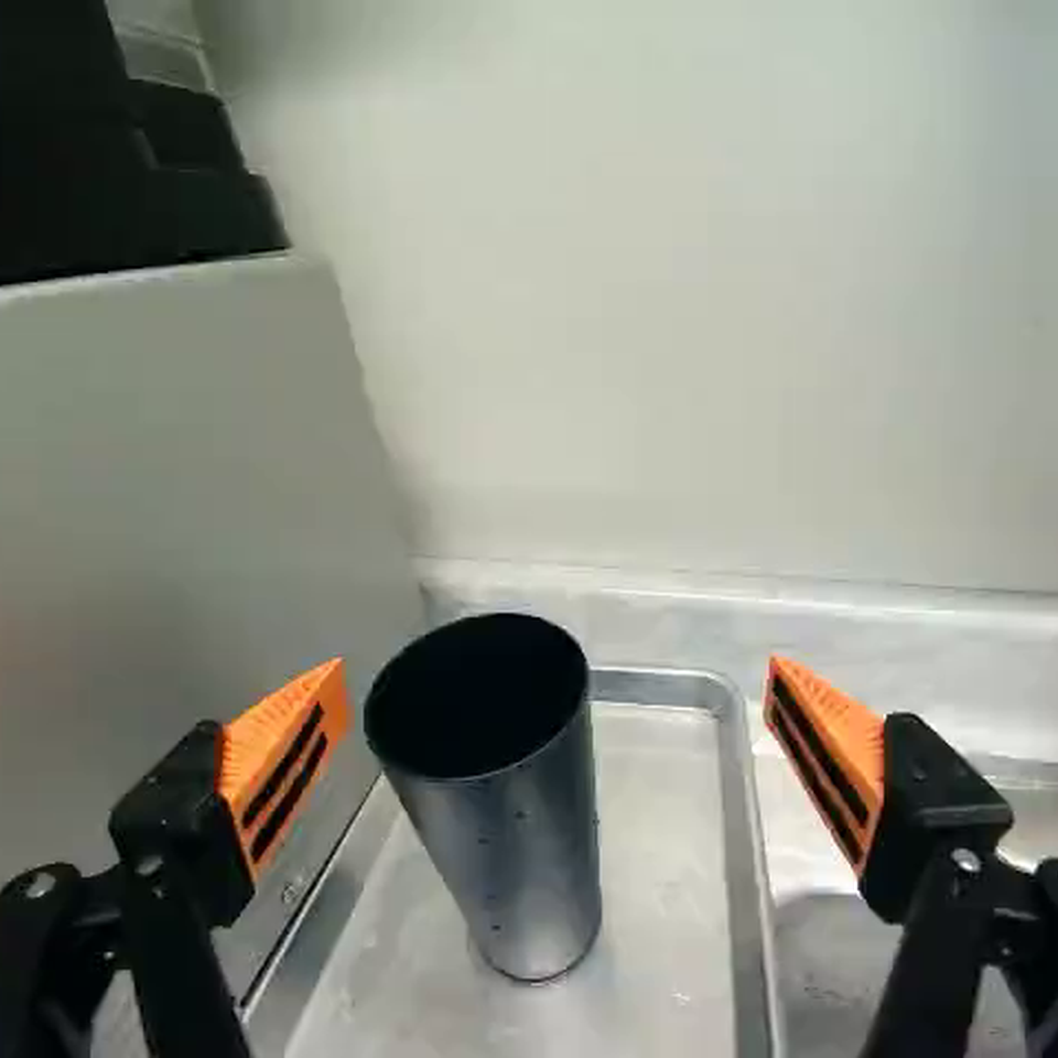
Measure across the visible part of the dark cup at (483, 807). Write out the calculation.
Physical span ≈ 17.4 cm
Edges: (470, 617), (495, 969)
Span in the image = √((495 − 470)² + (969 − 617)²) = 353 px
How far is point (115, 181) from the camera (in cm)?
18.6
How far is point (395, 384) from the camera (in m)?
0.38
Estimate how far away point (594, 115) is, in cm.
27.4
